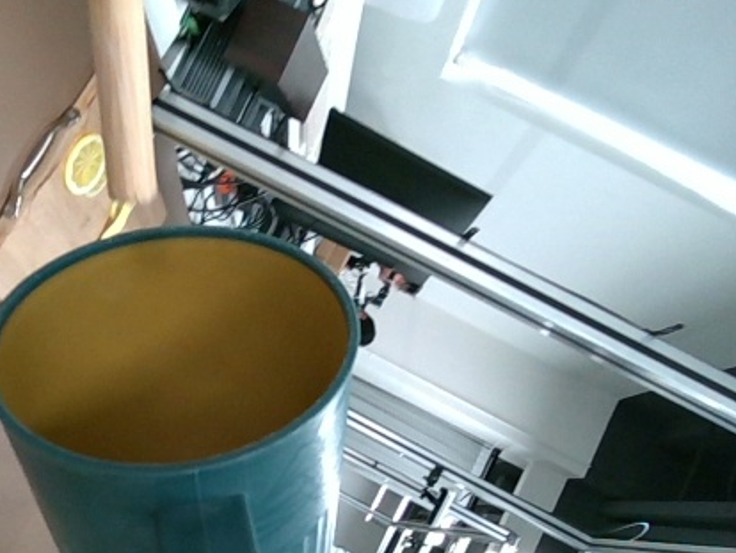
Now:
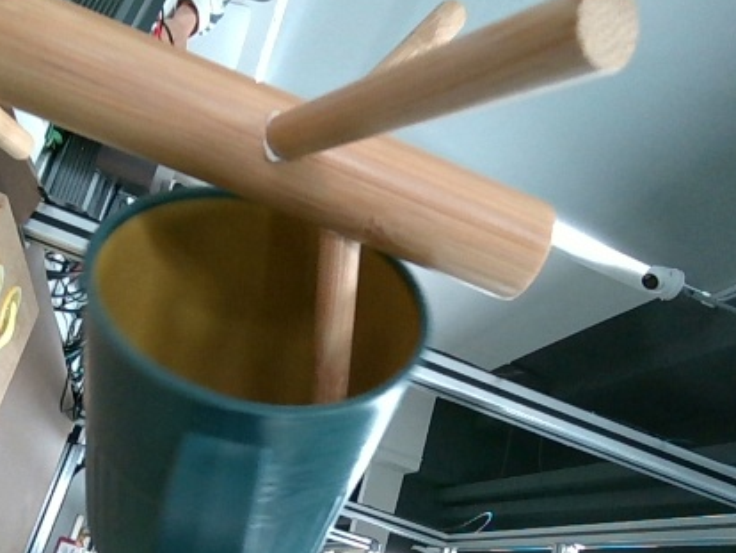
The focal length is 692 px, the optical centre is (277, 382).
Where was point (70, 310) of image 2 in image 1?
[212, 229]
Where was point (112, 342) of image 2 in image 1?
moved
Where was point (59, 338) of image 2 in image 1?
hidden
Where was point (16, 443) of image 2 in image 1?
hidden
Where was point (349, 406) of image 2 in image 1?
moved
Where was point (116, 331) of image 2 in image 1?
moved
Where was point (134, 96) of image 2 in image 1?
out of view
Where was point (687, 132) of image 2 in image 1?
out of view
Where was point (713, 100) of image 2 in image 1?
out of view
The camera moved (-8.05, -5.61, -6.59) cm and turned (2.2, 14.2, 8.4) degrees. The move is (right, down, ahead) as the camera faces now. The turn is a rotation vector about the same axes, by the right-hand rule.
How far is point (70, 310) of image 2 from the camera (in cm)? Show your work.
In image 1: (212, 229)
Lens distortion: small
Without the rotation = (212, 229) rotated by (-2.2, -14.2, -8.4) degrees = (11, 273)
Disparity in x = 11 − 70 = -59 px
Pixels from centre = 11 − 277 = -266 px
Depth = (focal length × move right − pixels from centre × move ahead) / disparity = (692 × (-8.05) − (-266) × (-6.59)) / (-59) = (-5570.6 − 1752.94) / (-59) = -7323.54 / (-59) = 124.1 cm
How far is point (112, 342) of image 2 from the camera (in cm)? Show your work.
In image 1: it moved, so can't triangulate
Depth ≈ 13.1 cm
